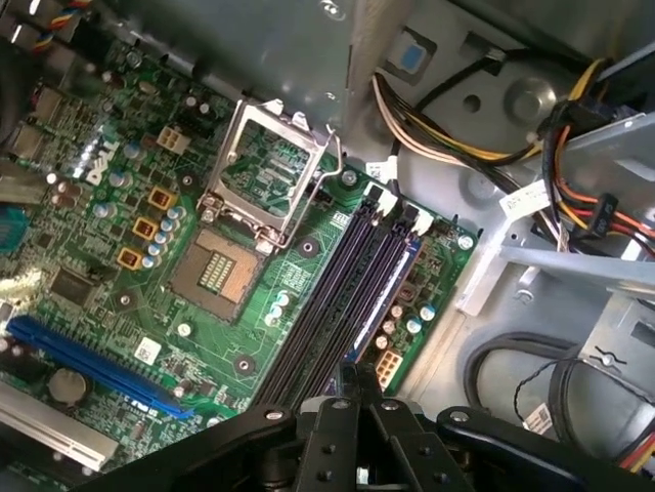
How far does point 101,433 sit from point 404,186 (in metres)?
0.22

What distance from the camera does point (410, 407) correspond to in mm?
117

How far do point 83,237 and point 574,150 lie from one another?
0.816 feet

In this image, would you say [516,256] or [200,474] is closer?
[200,474]

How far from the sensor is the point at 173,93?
0.21m

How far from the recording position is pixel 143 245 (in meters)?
0.22

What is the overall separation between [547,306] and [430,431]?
0.544ft

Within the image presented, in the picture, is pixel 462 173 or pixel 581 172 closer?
pixel 581 172

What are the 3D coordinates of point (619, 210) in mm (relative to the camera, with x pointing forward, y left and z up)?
(204, -149, 21)

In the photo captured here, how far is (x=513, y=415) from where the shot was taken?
0.24 metres

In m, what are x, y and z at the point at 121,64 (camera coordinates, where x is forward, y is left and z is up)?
(0.214, 0.111, 0.100)

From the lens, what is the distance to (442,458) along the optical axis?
85 mm

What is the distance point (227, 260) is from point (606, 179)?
19.0 cm

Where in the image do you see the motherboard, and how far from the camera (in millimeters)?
(134, 278), 221 millimeters

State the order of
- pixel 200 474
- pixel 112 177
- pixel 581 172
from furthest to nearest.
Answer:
pixel 112 177 → pixel 581 172 → pixel 200 474

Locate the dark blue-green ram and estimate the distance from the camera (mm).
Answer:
(388,290), 195 mm

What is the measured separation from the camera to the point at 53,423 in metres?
0.22

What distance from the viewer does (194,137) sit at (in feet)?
0.71

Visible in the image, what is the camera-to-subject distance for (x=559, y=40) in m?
0.21
